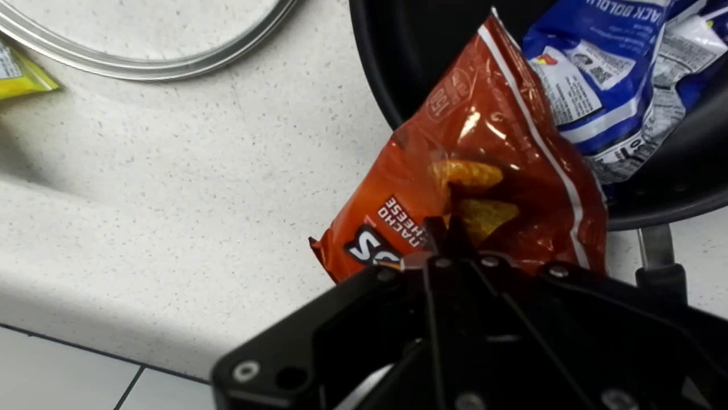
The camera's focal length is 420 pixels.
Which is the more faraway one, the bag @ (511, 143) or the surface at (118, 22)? The surface at (118, 22).
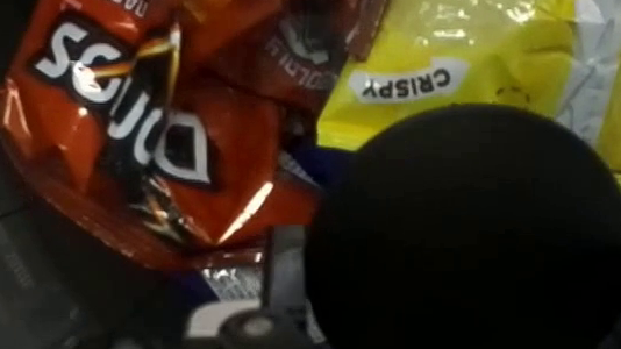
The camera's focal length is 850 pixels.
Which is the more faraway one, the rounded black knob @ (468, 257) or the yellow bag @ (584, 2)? The yellow bag.
